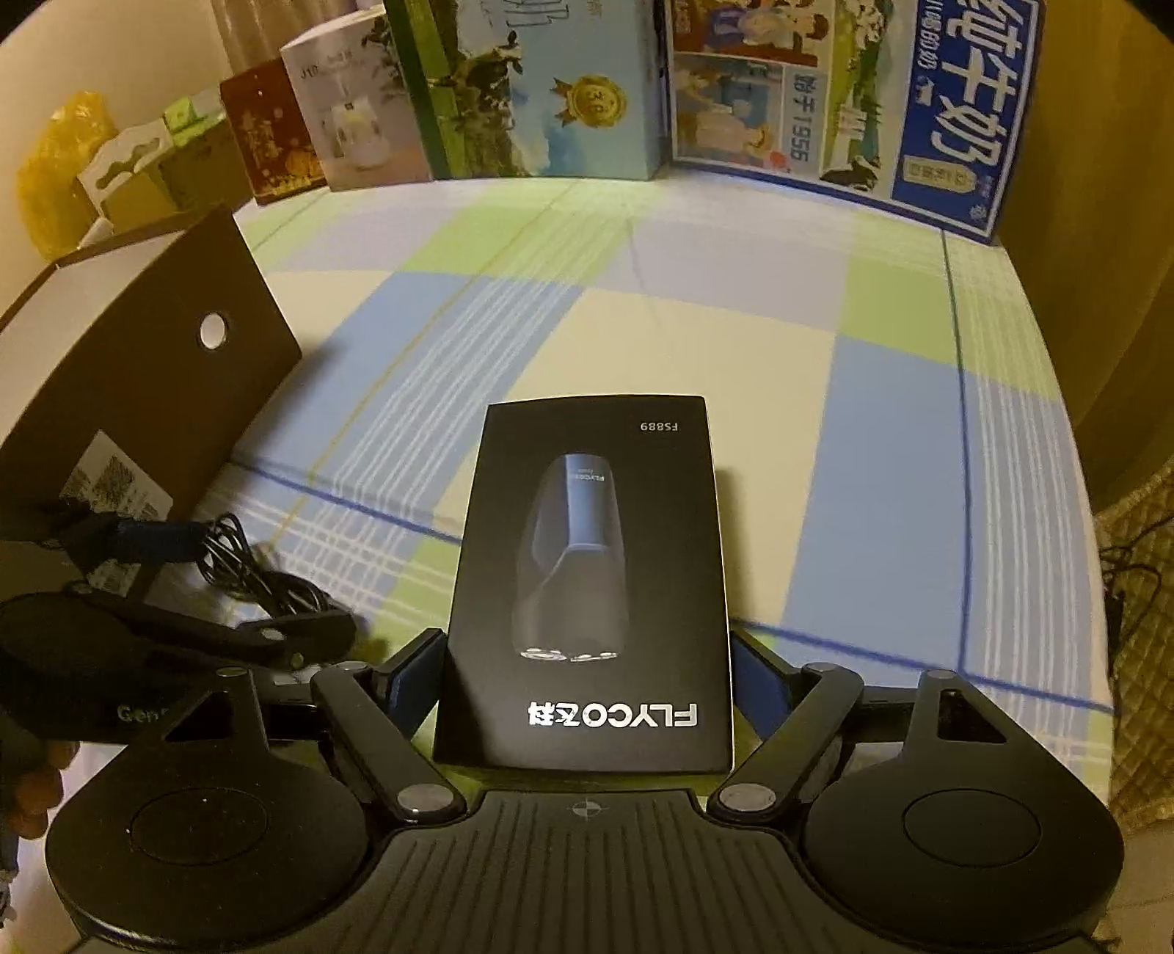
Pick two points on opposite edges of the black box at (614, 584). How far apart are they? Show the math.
True span ≈ 6.7 cm
Opposite edges: (456, 584), (723, 584)
Span in pixels = 723 − 456 = 267 px
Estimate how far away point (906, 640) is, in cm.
17.5
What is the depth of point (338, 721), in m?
0.07
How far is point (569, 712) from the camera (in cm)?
11.7
